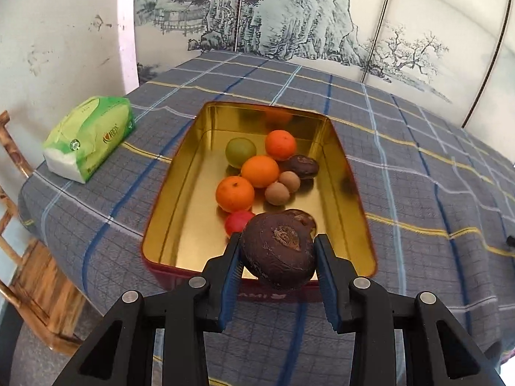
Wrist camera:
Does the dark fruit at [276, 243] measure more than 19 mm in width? yep
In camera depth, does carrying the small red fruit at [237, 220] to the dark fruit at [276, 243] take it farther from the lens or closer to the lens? closer
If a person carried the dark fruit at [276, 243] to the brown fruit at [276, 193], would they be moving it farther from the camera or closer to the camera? farther
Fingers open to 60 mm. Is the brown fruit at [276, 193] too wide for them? nope
